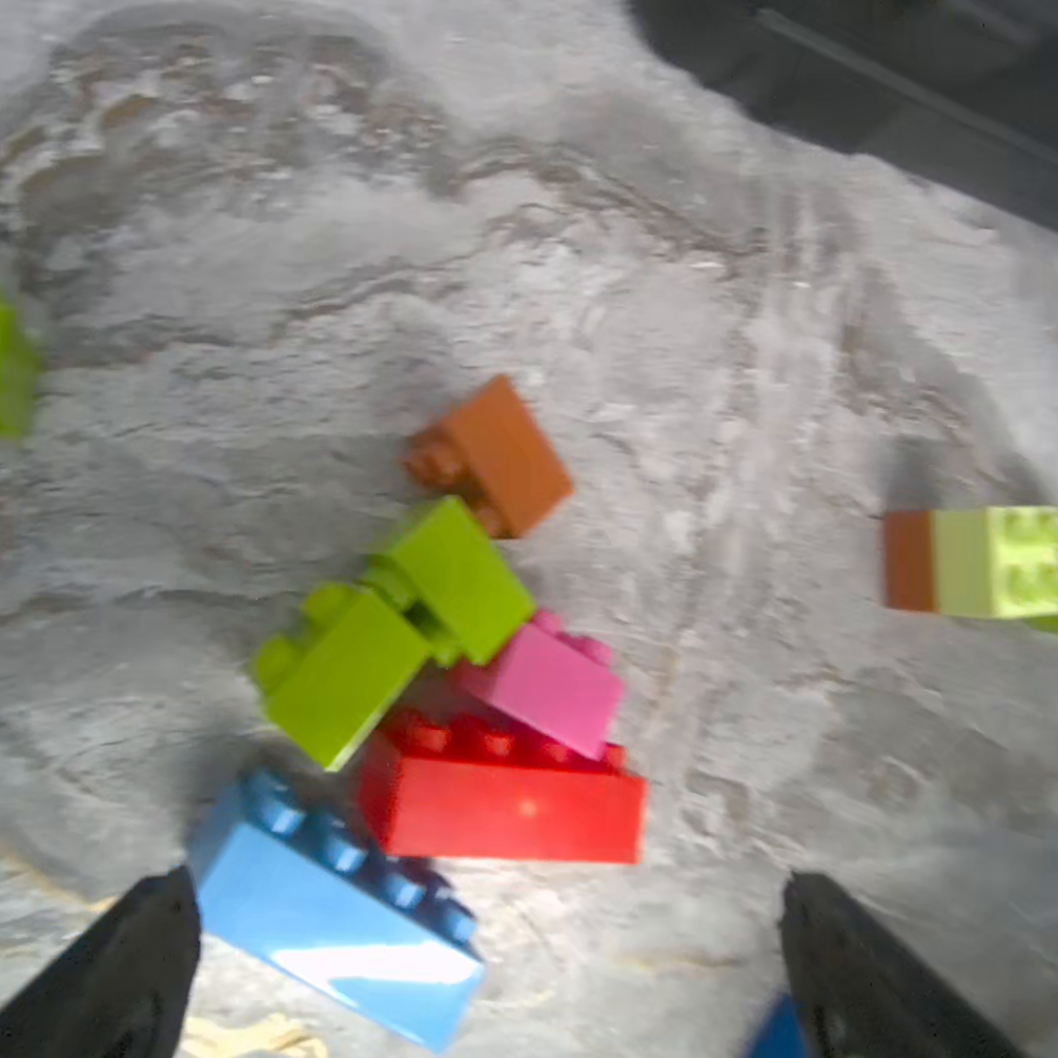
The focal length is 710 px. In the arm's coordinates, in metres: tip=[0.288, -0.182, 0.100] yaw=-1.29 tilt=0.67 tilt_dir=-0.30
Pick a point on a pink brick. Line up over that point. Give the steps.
Pink brick: pixel (550, 686)
Where the gripper would land: (364, 780)
Offset right in the picture: about 0.043 m
Offset up in the picture: about 0.018 m
Picture right, in the arm's axes = (cos(yaw), sin(yaw)) = (cos(-1.29), sin(-1.29)) = (0.277, -0.961)
Picture up, in the arm's axes = (-sin(yaw), cos(yaw)) = (0.961, 0.277)
Move = offset right * picture right + offset up * picture up = 0.043 * (0.277, -0.961) + 0.018 * (0.961, 0.277) = (0.029, -0.036) m
Goal = tip + move = (0.288, -0.182) + (0.029, -0.036) = (0.317, -0.218) m
Length of the move = sqrt(0.029^2 + (-0.036)^2) = 0.046 m
Lined up before the move (within 0.02 m)? 0.046 >= 0.02, so no
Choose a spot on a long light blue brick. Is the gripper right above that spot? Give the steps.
Long light blue brick: pixel (337, 903)
Where the gripper would land: (364, 780)
Offset right in the picture: about -0.008 m
Offset up in the picture: about -0.021 m
Picture right, in the arm's axes = (cos(yaw), sin(yaw)) = (cos(-1.29), sin(-1.29)) = (0.277, -0.961)
Picture up, in the arm's axes = (-sin(yaw), cos(yaw)) = (0.961, 0.277)
Move = offset right * picture right + offset up * picture up = -0.008 * (0.277, -0.961) + (-0.021) * (0.961, 0.277) = (-0.022, 0.002) m
Goal = tip + move = (0.288, -0.182) + (-0.022, 0.002) = (0.266, -0.180) m
Length of the move = sqrt((-0.022)^2 + 0.002^2) = 0.022 m
Lined up (within 0.02 m)? 0.022 >= 0.02, so no
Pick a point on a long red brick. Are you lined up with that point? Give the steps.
Long red brick: pixel (505, 807)
Where the gripper would land: (364, 780)
Offset right in the picture: about 0.030 m
Offset up in the picture: about -0.007 m
Picture right, in the arm's axes = (cos(yaw), sin(yaw)) = (cos(-1.29), sin(-1.29)) = (0.277, -0.961)
Picture up, in the arm's axes = (-sin(yaw), cos(yaw)) = (0.961, 0.277)
Move = offset right * picture right + offset up * picture up = 0.030 * (0.277, -0.961) + (-0.007) * (0.961, 0.277) = (0.002, -0.031) m
Goal = tip + move = (0.288, -0.182) + (0.002, -0.031) = (0.290, -0.213) m
Length of the move = sqrt(0.002^2 + (-0.031)^2) = 0.031 m
Lined up (within 0.02 m)? 0.031 >= 0.02, so no
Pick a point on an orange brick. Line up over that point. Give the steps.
Orange brick: pixel (494, 456)
Where the gripper would land: (364, 780)
Offset right in the picture: about 0.027 m
Offset up in the picture: about 0.068 m
Picture right, in the arm's axes = (cos(yaw), sin(yaw)) = (cos(-1.29), sin(-1.29)) = (0.277, -0.961)
Picture up, in the arm's axes = (-sin(yaw), cos(yaw)) = (0.961, 0.277)
Move = offset right * picture right + offset up * picture up = 0.027 * (0.277, -0.961) + 0.068 * (0.961, 0.277) = (0.073, -0.007) m
Goal = tip + move = (0.288, -0.182) + (0.073, -0.007) = (0.361, -0.189) m
Length of the move = sqrt(0.073^2 + (-0.007)^2) = 0.073 m
Lined up before the move (within 0.02 m)? 0.073 >= 0.02, so no
